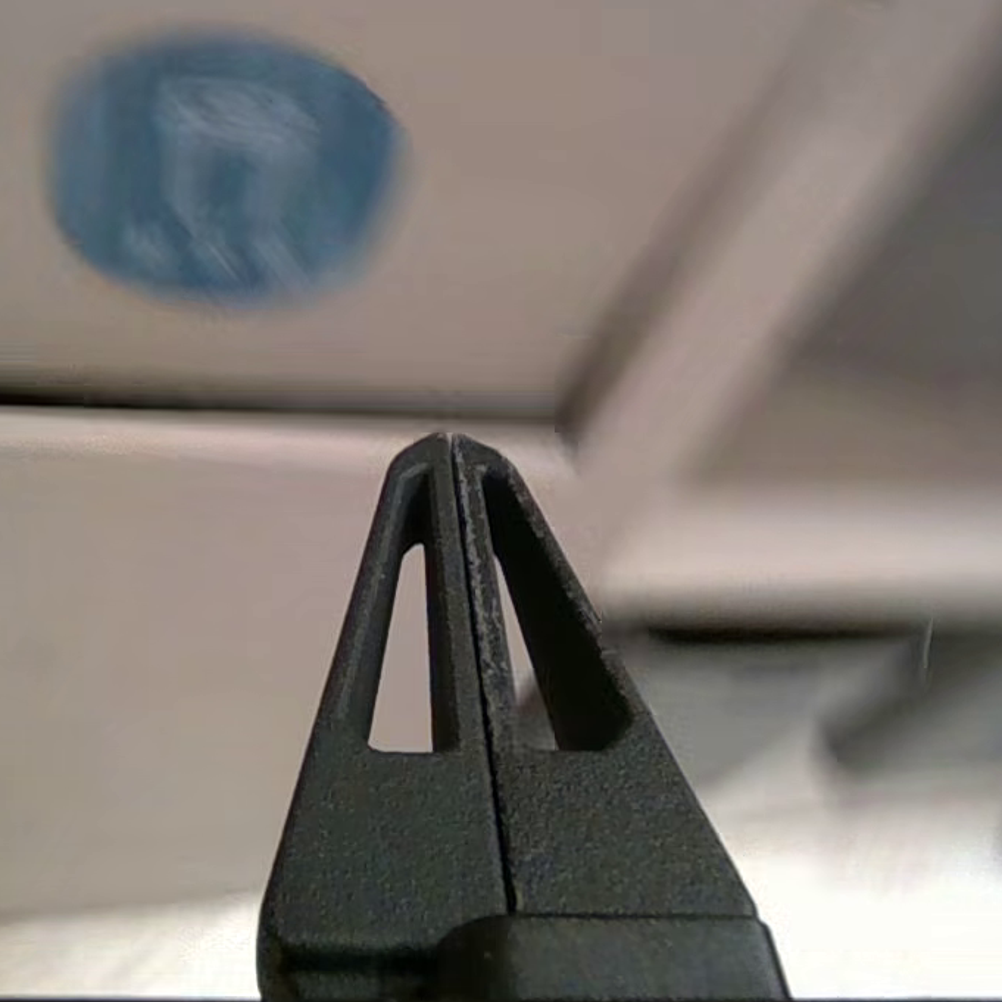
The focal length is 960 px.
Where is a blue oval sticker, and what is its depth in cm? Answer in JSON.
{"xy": [222, 169], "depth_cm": 27.3}
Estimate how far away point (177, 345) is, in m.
0.34
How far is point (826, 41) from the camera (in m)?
0.26
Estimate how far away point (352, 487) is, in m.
0.39
